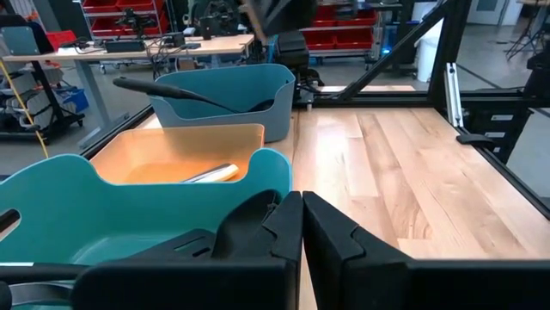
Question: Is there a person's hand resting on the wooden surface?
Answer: No

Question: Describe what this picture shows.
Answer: A black gripper is over a wooden tabletop with teal, orange and grey-blue bins holding utensils, in a workshop with desks and red shelf bins behind.

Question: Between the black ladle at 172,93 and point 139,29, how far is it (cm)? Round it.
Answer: 255 cm

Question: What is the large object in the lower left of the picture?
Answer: A teal plastic bin

